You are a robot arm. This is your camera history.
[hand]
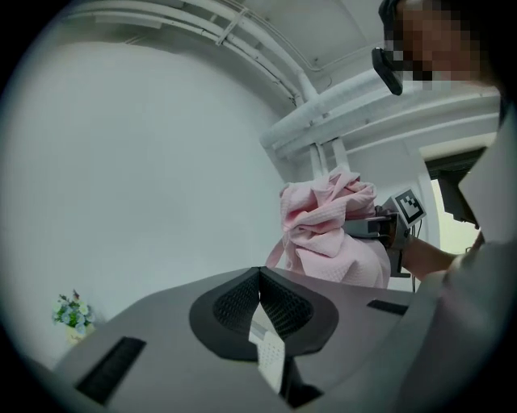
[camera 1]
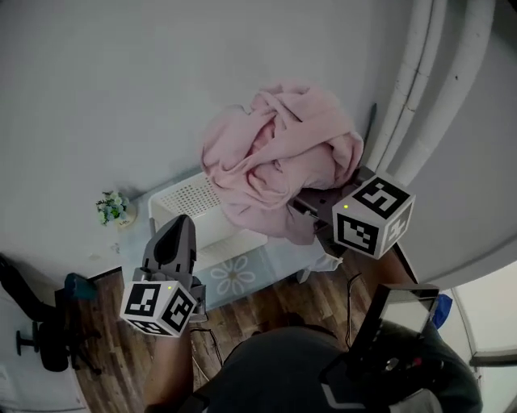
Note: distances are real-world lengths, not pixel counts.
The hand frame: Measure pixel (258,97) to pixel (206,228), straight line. 147.6 centimeters.
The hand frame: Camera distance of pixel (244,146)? 84.8 centimeters.
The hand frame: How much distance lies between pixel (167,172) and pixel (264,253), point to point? 74.8 centimeters.
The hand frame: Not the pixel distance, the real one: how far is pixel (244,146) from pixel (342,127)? 73.9 centimeters.
